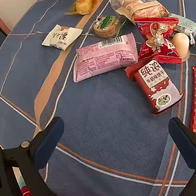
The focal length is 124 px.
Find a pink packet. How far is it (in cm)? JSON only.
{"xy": [105, 58], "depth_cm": 17.6}
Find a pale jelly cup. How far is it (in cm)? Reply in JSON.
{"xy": [181, 45], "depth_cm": 16.9}
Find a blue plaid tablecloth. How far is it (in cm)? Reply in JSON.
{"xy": [108, 125], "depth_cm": 16.7}
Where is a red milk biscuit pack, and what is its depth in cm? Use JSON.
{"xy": [154, 85], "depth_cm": 15.5}
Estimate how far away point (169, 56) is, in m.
0.176
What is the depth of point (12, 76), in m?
0.242
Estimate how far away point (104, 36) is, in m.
0.229
